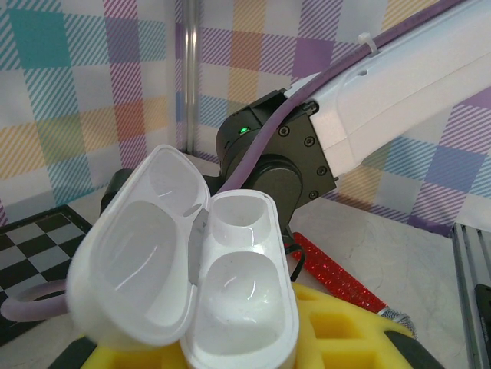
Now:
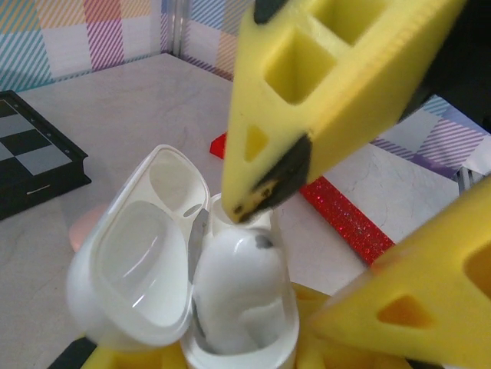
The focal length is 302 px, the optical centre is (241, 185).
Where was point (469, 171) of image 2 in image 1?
[463, 226]
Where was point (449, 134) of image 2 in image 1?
[435, 195]
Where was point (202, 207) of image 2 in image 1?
moved
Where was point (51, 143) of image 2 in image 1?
hidden
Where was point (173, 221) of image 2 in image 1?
moved
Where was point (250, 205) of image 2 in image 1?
moved
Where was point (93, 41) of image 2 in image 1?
[123, 153]
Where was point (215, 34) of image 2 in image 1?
hidden
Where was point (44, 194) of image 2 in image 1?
hidden
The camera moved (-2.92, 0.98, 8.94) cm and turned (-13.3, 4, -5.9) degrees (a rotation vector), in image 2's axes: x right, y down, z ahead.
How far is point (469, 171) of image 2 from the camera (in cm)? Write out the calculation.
Same point in image 1: (463, 226)
Lens distortion: small
Without the rotation = (463, 226) rotated by (13.3, -4, 5.9) degrees = (428, 176)
Disparity in x = 428 - 469 = -41 px
Pixels from centre = 428 - 241 = 187 px
Depth = (focal length * move right - pixels from centre * move ahead) / disparity = (302 * (-2.92) - 187 * 8.94) / (-41) = (-881.84 - 1671.78) / (-41) = -2553.62 / (-41) = 62.3 cm
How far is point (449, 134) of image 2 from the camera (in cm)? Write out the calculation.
Same point in image 1: (435, 195)
Lens distortion: small
Without the rotation = (435, 195) rotated by (13.3, -4, 5.9) degrees = (410, 144)
Disparity in x = 410 - 449 = -39 px
Pixels from centre = 410 - 241 = 169 px
Depth = (focal length * move right - pixels from centre * move ahead) / disparity = (302 * (-2.92) - 169 * 8.94) / (-39) = (-881.84 - 1510.86) / (-39) = -2392.7 / (-39) = 61.4 cm
